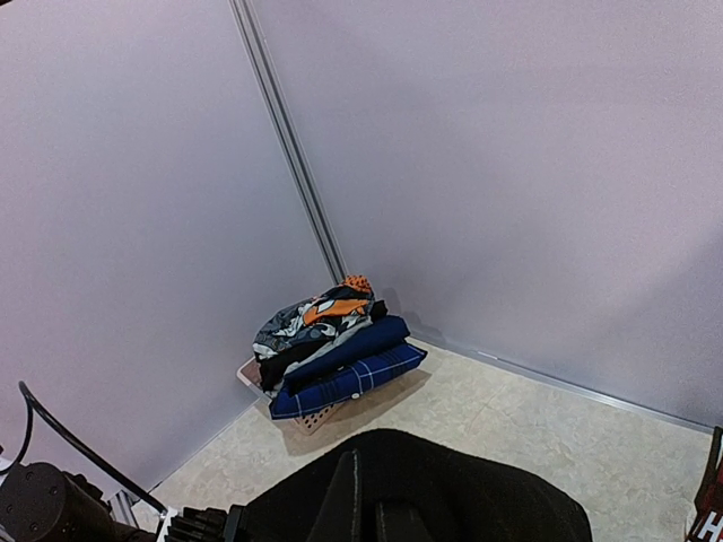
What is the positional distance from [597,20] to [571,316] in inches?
16.56

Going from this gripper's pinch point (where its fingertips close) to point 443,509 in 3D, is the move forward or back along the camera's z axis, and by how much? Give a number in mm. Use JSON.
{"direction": "back", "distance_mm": 29}

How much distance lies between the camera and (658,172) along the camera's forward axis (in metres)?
0.339

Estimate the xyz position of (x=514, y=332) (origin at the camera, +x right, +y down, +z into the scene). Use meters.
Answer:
(0.269, 0.112, 0.645)

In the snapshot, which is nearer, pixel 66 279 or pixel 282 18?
pixel 66 279

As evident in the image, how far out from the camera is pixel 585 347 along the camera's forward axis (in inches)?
21.38

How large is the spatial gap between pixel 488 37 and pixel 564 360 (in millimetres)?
520

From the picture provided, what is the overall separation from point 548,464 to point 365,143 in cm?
60.9

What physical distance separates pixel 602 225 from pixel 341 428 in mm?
555

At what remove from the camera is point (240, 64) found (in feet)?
2.214

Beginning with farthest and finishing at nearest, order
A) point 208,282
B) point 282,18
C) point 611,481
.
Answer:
point 208,282, point 282,18, point 611,481

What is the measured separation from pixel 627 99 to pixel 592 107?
0.045 m

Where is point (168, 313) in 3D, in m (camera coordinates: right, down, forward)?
(-0.374, 0.084, 0.675)

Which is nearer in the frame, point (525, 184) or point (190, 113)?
point (525, 184)

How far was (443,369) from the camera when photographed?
729 millimetres

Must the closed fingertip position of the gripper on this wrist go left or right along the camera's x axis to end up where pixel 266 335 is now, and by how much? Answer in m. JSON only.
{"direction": "left", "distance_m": 0.187}

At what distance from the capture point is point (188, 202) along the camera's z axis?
2.185 feet

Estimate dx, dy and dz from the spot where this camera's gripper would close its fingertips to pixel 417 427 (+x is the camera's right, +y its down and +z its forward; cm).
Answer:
(9.3, 22.3, 53.9)

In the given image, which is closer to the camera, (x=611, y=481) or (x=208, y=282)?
(x=611, y=481)

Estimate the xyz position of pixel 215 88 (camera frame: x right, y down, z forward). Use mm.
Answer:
(-287, -350, 652)

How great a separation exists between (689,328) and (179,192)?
2.810 ft

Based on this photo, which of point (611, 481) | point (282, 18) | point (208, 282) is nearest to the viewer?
point (611, 481)

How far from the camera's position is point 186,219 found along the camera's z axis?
2.204 feet

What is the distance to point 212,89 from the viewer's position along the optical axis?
651mm

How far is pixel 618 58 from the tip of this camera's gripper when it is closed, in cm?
44.0

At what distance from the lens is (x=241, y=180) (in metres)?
0.737

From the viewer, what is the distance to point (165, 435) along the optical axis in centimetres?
69.5
